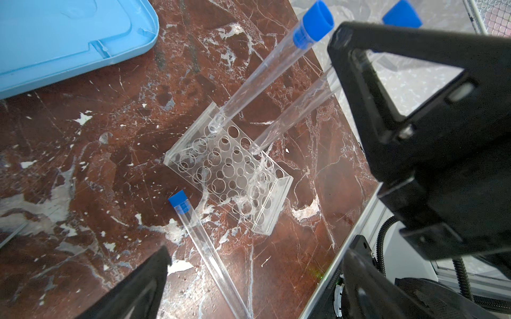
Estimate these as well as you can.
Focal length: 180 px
Tell me which way, left or right, the TCP should go for the blue lid seen at (62,38). Use a full sentence. -> Relative to my fingers, the blue lid seen at (62,38) is on my left.
lateral offset of the blue cap seen at (316,24) from the gripper fingers? Roughly is fine. Use a full sentence. -> To line the gripper up with the blue cap seen at (316,24), it needs to move 0.03 m right.
Please estimate how far the blue cap seen at (316,24) lies ahead of the gripper tips along its pointing axis. Roughly is fine. Use a full sentence. -> Counting only the direction the gripper points, the blue cap seen at (316,24) is ahead of the jaw tips by 0.05 m.
How far do you have to raise or lower the gripper, in its own frame, to point straight at the blue lid seen at (62,38)? Roughly is fine. Use a full sentence. -> In the end effector frame, the vertical misalignment between the approach axis and the blue lid seen at (62,38) is 0.11 m up.
Project the fingertip-to-blue lid seen at (62,38) vector onto the approach axis: how long is it? Roughly is fine. Use a full sentence. -> In the pointing direction, the distance still to close between the jaws and the blue lid seen at (62,38) is 0.13 m.
